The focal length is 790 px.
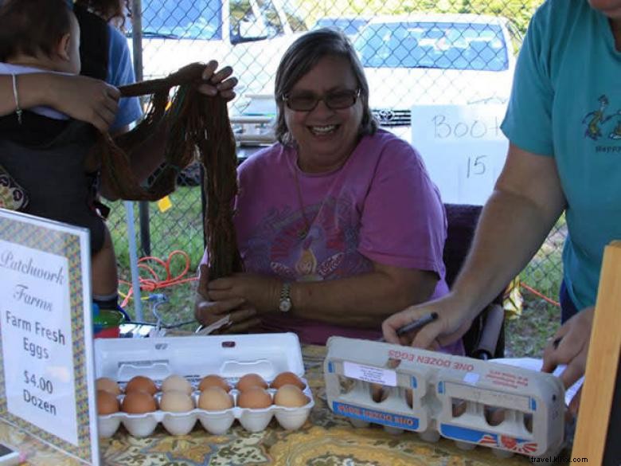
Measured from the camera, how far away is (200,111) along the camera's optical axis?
6.24 feet

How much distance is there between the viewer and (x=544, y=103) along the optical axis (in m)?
1.57

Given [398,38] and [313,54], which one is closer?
[313,54]

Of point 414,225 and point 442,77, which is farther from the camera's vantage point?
point 442,77

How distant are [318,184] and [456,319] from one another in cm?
80

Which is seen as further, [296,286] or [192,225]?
[192,225]

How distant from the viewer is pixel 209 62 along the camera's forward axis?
1882mm

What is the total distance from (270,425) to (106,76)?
1.21m

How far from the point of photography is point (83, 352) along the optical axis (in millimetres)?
1008

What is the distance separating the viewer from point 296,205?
7.02ft

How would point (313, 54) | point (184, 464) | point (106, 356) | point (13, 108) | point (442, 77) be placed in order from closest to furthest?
point (184, 464) → point (106, 356) → point (13, 108) → point (313, 54) → point (442, 77)

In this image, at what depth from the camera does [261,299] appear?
205 cm

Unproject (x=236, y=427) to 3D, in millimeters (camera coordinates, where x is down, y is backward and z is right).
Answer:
(316, -1289, -120)

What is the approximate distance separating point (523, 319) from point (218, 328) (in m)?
3.04

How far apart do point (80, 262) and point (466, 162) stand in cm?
344

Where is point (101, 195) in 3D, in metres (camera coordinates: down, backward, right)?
(-0.10, -2.17, -0.57)

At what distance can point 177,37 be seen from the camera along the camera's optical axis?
21.9 ft

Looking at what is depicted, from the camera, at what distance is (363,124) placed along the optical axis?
7.27 ft

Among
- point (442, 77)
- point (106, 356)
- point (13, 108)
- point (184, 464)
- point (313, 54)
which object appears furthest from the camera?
point (442, 77)

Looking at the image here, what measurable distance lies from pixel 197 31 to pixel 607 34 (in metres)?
5.60

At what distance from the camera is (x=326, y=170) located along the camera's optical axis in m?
2.17

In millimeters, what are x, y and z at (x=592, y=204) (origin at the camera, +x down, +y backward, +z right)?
(-54, -1503, 535)

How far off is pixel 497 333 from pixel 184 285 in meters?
3.29
